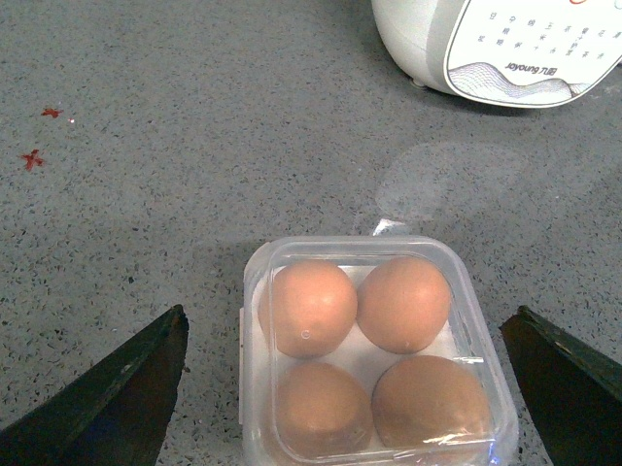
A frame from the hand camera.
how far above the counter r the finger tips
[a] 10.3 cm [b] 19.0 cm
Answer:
a
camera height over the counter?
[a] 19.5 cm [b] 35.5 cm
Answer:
a
